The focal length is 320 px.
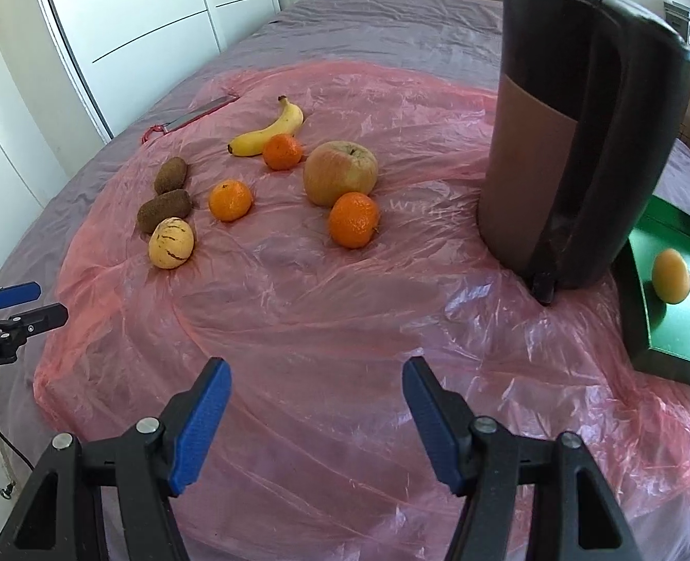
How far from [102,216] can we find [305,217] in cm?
31.2

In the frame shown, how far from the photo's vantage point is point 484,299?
217 millimetres

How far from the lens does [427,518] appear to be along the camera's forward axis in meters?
0.14

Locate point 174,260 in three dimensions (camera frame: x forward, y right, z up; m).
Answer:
(0.272, -0.161, 0.019)

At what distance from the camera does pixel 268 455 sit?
6.54 inches

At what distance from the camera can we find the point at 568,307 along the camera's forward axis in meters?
0.21

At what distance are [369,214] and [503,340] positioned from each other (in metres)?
0.14

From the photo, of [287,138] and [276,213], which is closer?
[276,213]

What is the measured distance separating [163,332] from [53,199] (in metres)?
0.54

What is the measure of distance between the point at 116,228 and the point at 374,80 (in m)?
0.44

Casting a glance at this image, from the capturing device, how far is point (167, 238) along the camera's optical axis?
10.55 inches

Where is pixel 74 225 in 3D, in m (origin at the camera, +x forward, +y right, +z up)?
(0.359, -0.421, 0.087)

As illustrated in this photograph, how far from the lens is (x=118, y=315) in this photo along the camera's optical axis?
0.24 metres

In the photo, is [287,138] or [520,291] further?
[287,138]

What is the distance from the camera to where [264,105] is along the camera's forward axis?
0.43 meters

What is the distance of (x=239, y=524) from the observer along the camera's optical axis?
14.2 cm

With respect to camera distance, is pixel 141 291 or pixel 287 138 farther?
pixel 287 138
